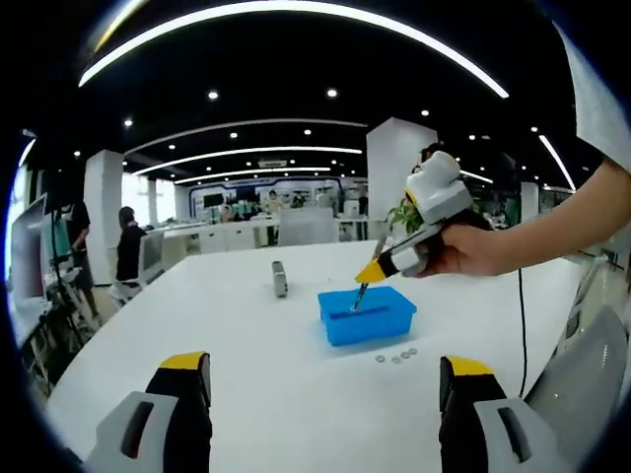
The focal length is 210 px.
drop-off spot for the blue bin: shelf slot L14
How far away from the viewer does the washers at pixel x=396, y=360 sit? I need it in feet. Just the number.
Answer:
1.0
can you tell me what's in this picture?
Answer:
a wide fisheye view of an office shows a white table with a blue bin and a few small metal rings on it, while someone's hand holds a yellow-tipped gripper device over the bin.
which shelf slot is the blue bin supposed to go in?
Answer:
the blue bin should go in slot L14.
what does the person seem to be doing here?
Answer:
moving small parts with a handheld gripper
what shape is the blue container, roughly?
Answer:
rectangular, like a shallow box
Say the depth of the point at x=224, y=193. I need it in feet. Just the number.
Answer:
16.5
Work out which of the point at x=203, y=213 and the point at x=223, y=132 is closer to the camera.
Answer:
point at x=223, y=132
